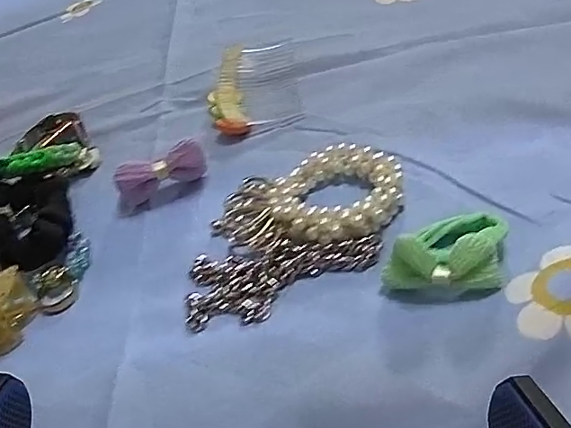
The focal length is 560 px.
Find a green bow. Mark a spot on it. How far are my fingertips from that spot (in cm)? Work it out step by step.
Where the fingertips would meet: at (262, 372), depth ≈ 12.9 cm
Green bow: at (445, 257), depth ≈ 21.1 cm
Forward = object depth - fingertip depth = 21.1 - 12.9 = 8.2 cm
Right of the fingertips ≈ 7.3 cm
Down from the fingertips ≈ -2.1 cm
Distance = √(forward² + right² + down²) = √(8.2² + 7.3² + (-2.1)²) = 11.2 cm
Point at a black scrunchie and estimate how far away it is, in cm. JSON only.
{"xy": [21, 219], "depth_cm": 30.0}
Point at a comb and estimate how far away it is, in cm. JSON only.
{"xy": [256, 87], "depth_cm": 36.9}
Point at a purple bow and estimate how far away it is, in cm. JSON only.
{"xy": [157, 170], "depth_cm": 29.6}
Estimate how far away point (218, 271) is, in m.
0.259
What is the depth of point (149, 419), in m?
0.210
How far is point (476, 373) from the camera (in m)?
0.183
